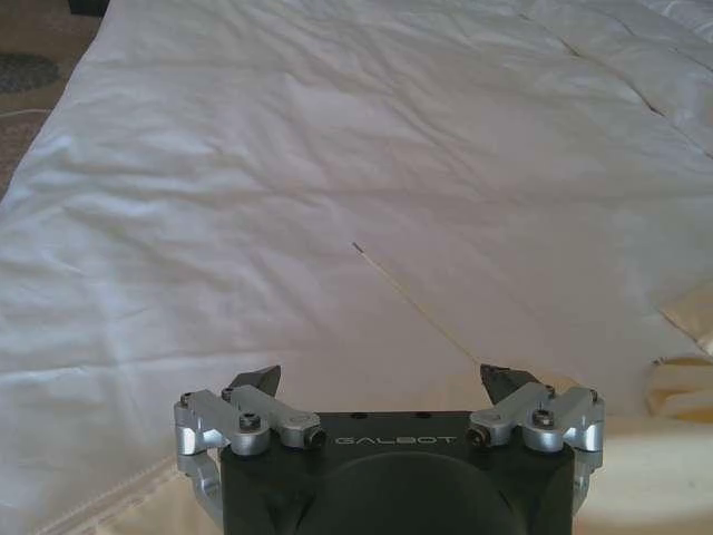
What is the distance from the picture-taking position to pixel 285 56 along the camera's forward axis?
0.740 metres

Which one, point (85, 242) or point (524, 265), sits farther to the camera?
point (524, 265)

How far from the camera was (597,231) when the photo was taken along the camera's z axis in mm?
562

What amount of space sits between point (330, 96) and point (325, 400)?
0.482 meters

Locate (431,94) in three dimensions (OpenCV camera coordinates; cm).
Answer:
(12.3, -30.3, 74.0)

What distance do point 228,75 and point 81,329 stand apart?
0.466 meters

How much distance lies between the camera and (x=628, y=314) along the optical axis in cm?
47.0

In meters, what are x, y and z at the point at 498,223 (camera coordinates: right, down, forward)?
(0.171, -0.061, 0.538)

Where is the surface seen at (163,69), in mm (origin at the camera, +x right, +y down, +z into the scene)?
(-284, -296, 631)

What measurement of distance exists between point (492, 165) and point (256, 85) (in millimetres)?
363

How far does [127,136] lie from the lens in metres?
0.515

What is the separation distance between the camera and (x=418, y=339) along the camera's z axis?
0.396 metres

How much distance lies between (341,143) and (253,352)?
0.337 metres

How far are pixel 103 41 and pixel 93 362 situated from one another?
0.599 meters

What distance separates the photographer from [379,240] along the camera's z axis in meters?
0.473

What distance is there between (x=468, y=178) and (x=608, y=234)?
0.192 m

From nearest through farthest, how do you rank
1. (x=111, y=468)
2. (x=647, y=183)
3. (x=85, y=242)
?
(x=111, y=468) < (x=85, y=242) < (x=647, y=183)

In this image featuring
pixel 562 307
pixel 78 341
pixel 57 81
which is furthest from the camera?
pixel 57 81

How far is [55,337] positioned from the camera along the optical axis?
0.322 m

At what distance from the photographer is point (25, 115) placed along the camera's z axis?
61.73 inches

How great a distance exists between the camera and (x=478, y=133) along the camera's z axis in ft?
2.239

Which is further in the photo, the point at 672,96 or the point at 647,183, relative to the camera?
the point at 672,96
